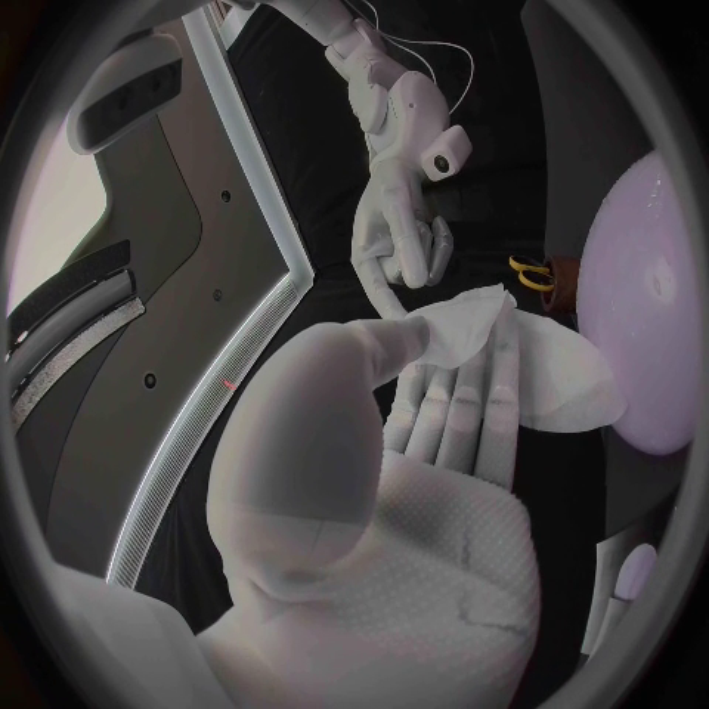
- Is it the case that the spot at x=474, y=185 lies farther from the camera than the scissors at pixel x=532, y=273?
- Yes.
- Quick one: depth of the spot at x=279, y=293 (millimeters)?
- 1524 mm.
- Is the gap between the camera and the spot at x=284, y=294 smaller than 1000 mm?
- No.
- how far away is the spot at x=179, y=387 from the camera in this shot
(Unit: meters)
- 0.99 m.
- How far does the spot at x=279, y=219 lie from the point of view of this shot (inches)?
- 54 in.
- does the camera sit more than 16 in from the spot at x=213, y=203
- Yes.
